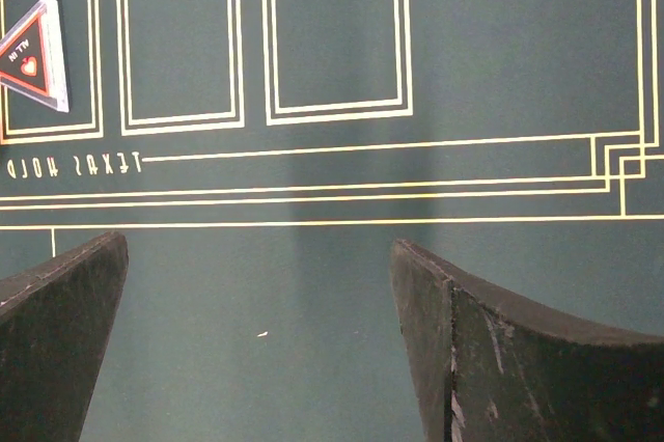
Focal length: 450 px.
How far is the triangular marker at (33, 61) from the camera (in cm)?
28.5
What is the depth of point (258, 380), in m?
0.255
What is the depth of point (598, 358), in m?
0.052
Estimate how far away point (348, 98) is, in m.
0.238
